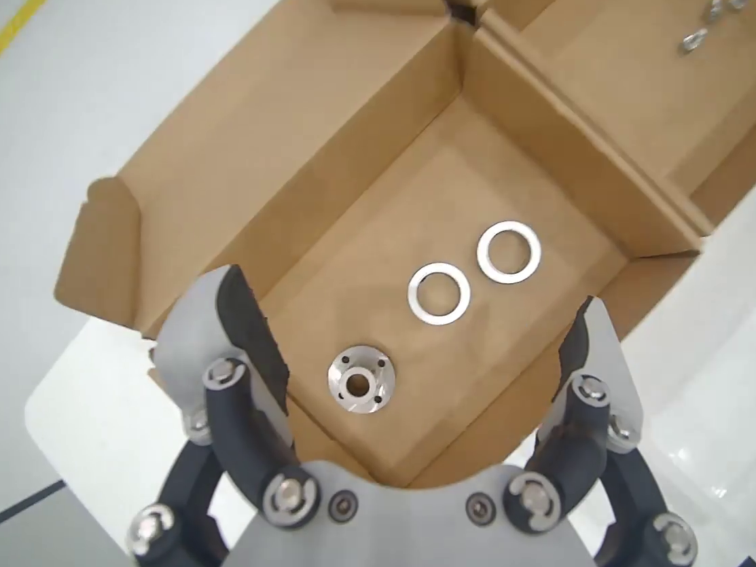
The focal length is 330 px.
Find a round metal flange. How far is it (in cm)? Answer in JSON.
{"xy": [360, 377], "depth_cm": 26.9}
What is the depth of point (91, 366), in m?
0.289
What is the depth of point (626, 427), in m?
0.081
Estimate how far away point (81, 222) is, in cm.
26.8
